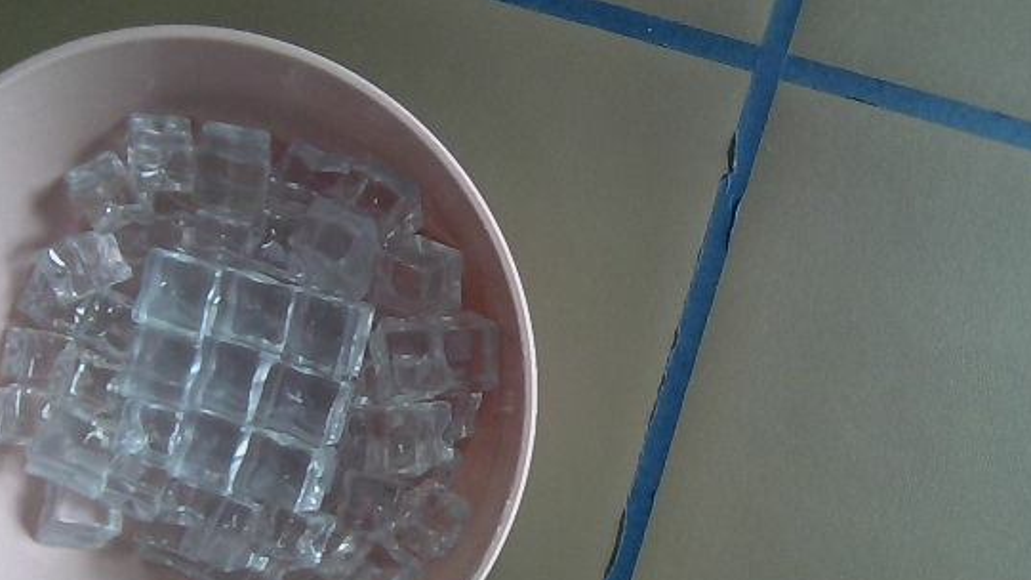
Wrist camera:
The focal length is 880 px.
<question>To move the ice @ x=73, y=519 toward the frame edge it is already nearest, should the wrist yaw right or left?</question>
<answer>right</answer>
<question>Would a person facing the camera need to reach to their left to get the ice?</question>
<answer>no</answer>
